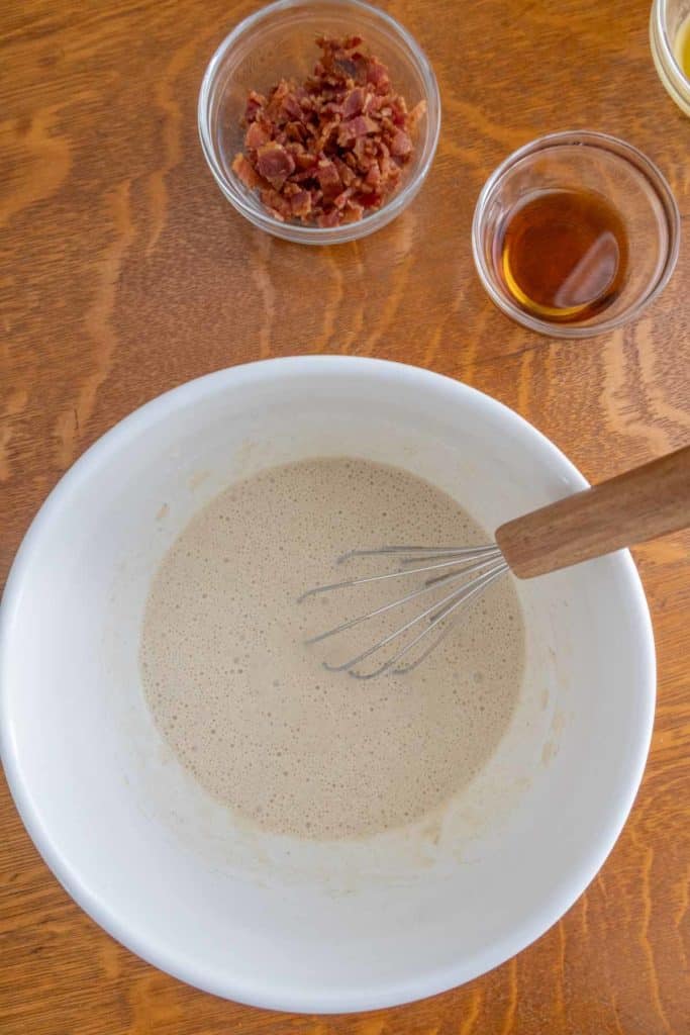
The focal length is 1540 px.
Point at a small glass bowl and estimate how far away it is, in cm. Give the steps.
Pixel: (604, 180)
Endpoints: (482, 188), (677, 249)
Apparent size = sqrt((677 - 482)^2 + (249 - 188)^2) = 204 px
Real size: about 8.3 cm
Distance = focal length * real size / apparent size = 1540 * 8.3 / 204 = 62.7 cm
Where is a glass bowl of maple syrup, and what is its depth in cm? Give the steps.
Pixel: (575, 233)
Endpoints: (490, 296), (660, 174)
Apparent size = sqrt((660 - 490)^2 + (296 - 174)^2) = 209 px
Real size: about 8.6 cm
Distance = focal length * real size / apparent size = 1540 * 8.6 / 209 = 63.4 cm
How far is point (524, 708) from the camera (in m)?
0.64
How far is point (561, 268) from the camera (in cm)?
63.3
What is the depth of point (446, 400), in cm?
56.5
